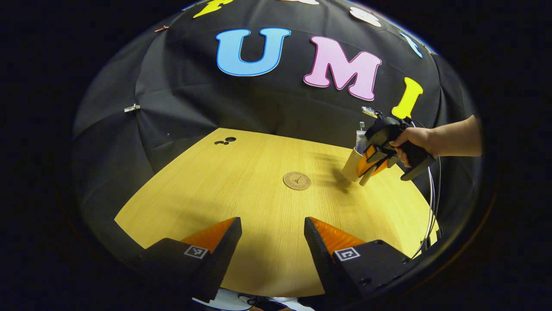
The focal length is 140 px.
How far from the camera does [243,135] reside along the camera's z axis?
66.7cm

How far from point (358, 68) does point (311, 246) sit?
28.43 inches

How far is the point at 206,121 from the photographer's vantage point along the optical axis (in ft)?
2.152

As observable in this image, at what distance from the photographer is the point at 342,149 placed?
2.274 feet

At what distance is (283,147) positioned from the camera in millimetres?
609

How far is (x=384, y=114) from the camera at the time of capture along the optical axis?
53.0 cm

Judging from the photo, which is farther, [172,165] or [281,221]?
[172,165]

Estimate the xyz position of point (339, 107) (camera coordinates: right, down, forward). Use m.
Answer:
(0.296, -0.272, 0.562)

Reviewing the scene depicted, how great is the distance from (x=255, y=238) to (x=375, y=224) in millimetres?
299

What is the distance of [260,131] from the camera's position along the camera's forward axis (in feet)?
2.335

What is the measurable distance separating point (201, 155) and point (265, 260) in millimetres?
443

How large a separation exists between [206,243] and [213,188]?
0.274m

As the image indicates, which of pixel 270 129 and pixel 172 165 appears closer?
pixel 172 165

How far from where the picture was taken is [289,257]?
0.197 meters

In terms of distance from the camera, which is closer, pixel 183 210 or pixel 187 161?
pixel 183 210

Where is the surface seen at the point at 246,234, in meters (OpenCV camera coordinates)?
(-0.061, 0.174, 0.235)

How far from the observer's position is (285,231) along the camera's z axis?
25.4 centimetres

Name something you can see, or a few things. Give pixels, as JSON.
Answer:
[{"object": "small metal clip", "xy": [132, 108]}]
